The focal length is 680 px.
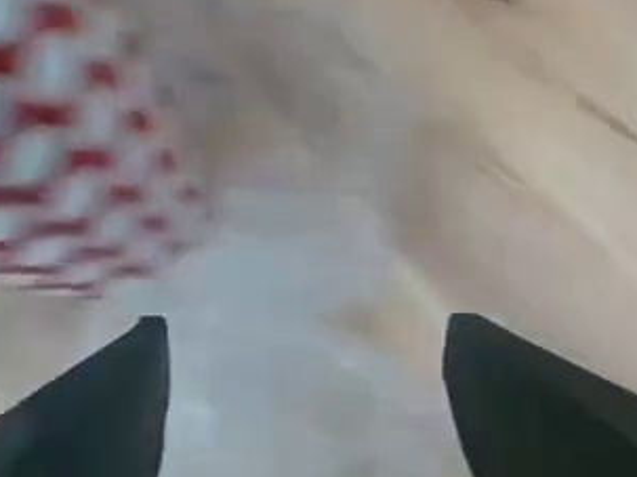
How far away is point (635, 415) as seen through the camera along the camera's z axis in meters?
0.076

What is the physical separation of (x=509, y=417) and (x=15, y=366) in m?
0.175

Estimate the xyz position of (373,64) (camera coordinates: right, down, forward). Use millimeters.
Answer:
(17, -55, 218)

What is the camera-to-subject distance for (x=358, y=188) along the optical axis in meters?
0.209

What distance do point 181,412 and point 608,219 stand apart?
13.3 cm

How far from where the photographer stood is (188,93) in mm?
226

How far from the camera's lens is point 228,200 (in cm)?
21.5

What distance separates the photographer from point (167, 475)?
197 mm

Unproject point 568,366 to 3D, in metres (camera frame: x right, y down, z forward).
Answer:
(0.031, 0.016, 0.090)

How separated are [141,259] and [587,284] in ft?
0.404

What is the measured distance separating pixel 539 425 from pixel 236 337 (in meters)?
0.132

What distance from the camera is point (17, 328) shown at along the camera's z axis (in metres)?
0.215

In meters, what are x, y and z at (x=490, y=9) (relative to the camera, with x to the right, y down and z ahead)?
(0.053, -0.071, 0.216)

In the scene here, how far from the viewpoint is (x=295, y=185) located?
21.2cm

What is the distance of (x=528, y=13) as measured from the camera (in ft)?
0.702

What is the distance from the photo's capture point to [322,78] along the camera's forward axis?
220 millimetres

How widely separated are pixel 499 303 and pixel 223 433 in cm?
8.6

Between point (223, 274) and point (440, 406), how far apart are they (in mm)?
74
